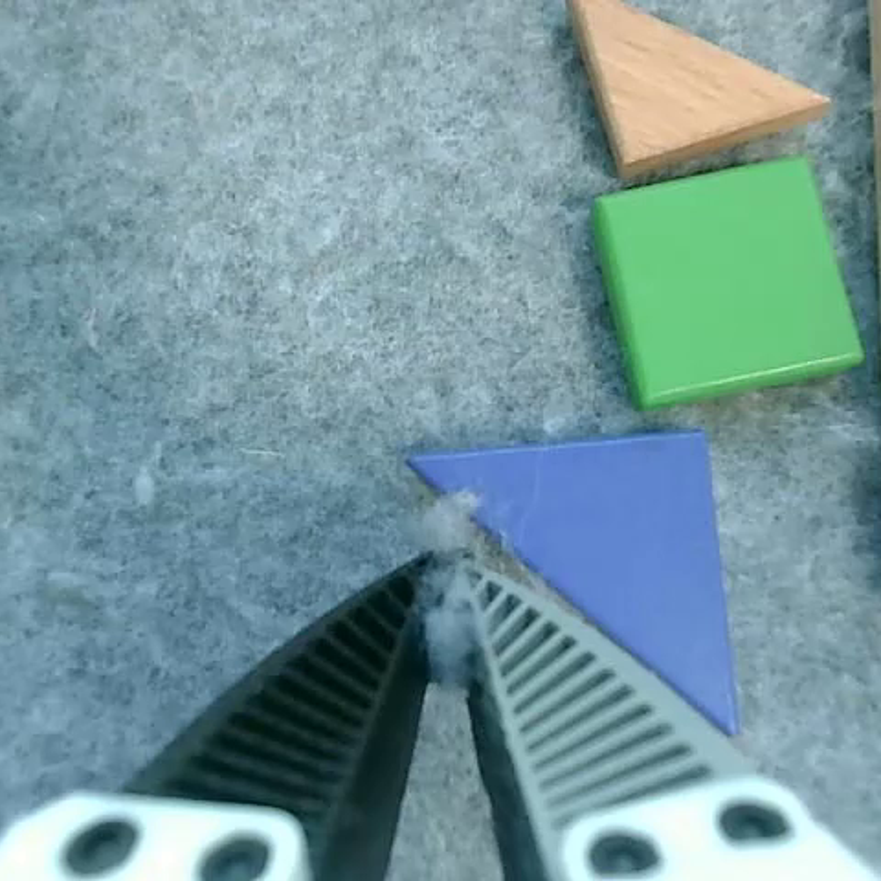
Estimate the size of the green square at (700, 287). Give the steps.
True size: about 3.5 cm
Opposite edges: (611, 306), (834, 260)
Apparent size = sqrt((834 - 611)^2 + (306 - 260)^2) = 228 px
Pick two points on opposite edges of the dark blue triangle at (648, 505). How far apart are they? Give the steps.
True size: about 3.2 cm
Opposite edges: (568, 600), (704, 441)
Apparent size = sqrt((704 - 568)^2 + (600 - 441)^2) = 209 px
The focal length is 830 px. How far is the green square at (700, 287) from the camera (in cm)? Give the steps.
Depth = focal length * true size / apparent size = 830 * 3.5 / 228 = 12.7 cm
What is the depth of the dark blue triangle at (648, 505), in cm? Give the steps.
Depth = focal length * true size / apparent size = 830 * 3.2 / 209 = 12.7 cm
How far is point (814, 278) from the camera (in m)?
0.129
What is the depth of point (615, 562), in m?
0.126
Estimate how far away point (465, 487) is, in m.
0.129
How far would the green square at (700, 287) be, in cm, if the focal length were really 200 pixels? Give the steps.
Depth = focal length * true size / apparent size = 200 * 3.5 / 228 = 3.1 cm
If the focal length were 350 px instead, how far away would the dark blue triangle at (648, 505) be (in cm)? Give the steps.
Depth = focal length * true size / apparent size = 350 * 3.2 / 209 = 5.4 cm
